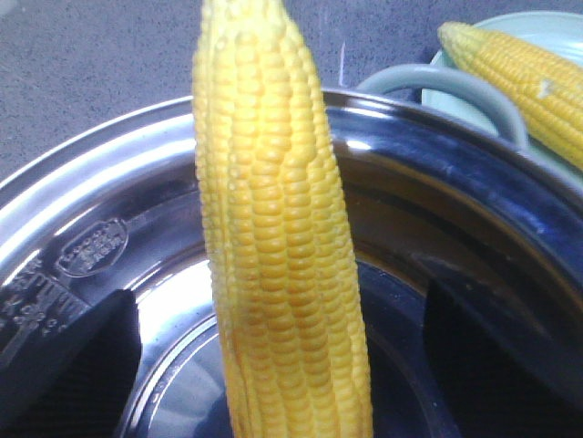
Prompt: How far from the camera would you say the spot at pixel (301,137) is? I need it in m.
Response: 0.116 m

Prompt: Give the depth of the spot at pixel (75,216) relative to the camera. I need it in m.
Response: 0.157 m

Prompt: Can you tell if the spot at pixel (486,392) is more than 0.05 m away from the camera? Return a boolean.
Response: True

